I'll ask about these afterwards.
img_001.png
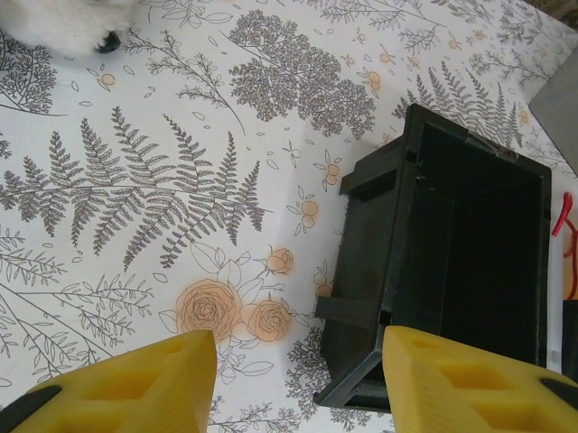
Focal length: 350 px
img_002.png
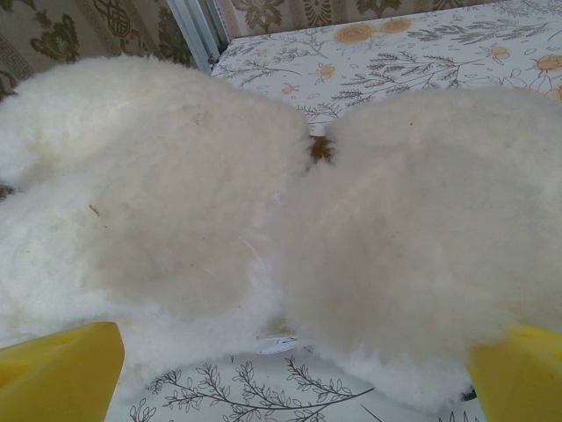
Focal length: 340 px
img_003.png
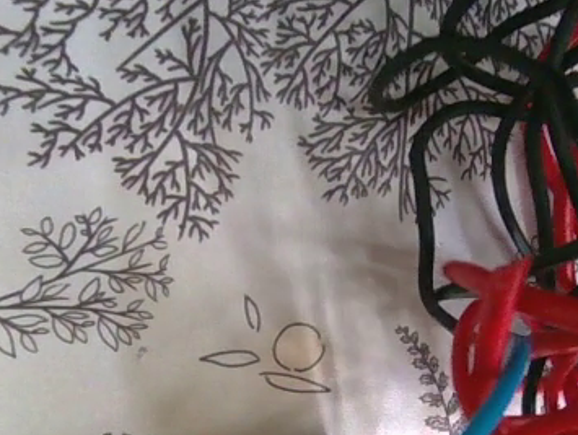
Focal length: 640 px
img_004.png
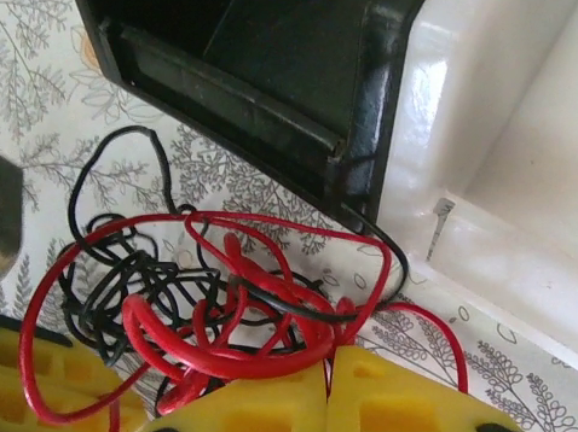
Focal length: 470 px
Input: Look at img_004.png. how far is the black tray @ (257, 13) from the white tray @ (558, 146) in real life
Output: Approx. 0.122 metres
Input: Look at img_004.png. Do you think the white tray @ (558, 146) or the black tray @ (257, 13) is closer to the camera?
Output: The white tray
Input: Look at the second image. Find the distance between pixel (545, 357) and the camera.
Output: Approx. 0.068 metres
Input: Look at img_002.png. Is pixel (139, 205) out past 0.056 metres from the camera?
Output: Yes
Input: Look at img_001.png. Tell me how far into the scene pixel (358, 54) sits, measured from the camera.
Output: Approx. 0.297 metres
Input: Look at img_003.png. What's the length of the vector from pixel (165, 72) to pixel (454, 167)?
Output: Approx. 0.043 metres
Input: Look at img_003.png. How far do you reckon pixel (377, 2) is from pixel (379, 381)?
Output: Approx. 0.053 metres
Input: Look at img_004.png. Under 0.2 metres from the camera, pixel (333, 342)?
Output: Yes
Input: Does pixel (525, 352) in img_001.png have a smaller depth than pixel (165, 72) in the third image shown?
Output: No
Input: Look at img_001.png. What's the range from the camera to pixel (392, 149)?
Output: Approx. 0.213 metres
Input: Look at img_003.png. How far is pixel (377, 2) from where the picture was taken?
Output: Approx. 0.087 metres
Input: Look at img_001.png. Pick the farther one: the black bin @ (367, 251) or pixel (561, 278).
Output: Pixel (561, 278)
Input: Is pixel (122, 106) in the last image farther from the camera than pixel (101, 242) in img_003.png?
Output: Yes
